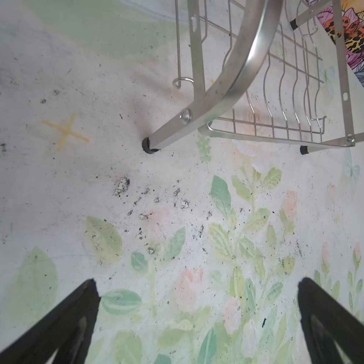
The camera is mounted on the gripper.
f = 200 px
Q: Which ways, and how much each, should the gripper shift so its fingertips land on the rack located at (243, 63)?
[1] right 2 cm / down 9 cm / forward 4 cm [2] left 2 cm / up 9 cm / forward 4 cm [3] right 2 cm / up 9 cm / forward 4 cm [4] left 2 cm / down 9 cm / forward 4 cm
A: [3] right 2 cm / up 9 cm / forward 4 cm
